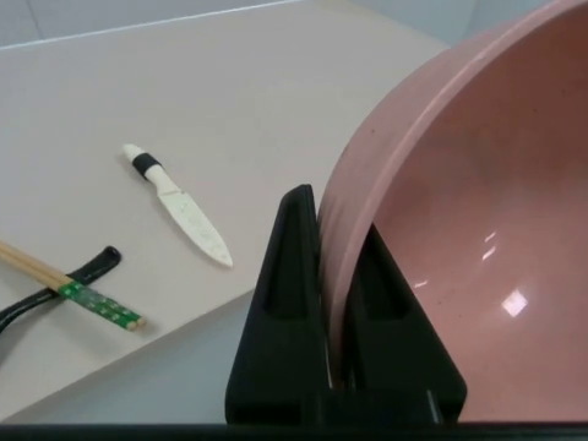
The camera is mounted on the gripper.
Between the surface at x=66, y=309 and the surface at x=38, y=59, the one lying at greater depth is the surface at x=38, y=59.
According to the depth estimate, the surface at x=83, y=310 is thirty-two centimetres from the camera.
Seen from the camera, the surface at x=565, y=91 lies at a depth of twelve centimetres.
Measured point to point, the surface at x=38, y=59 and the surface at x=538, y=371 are seventy-six centimetres apart.
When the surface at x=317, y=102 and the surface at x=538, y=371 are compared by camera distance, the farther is the surface at x=317, y=102.
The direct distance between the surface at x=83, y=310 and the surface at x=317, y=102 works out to forty-two centimetres.
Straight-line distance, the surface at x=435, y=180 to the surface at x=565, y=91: five centimetres.
